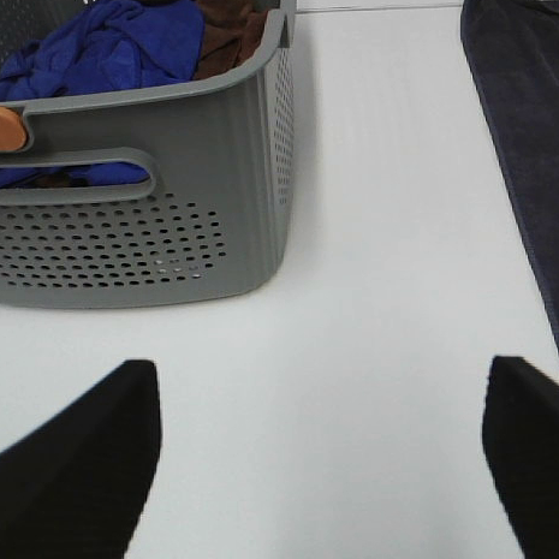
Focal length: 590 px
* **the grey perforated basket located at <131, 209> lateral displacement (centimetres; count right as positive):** -10.6
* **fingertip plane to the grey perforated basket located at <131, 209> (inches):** 9.0
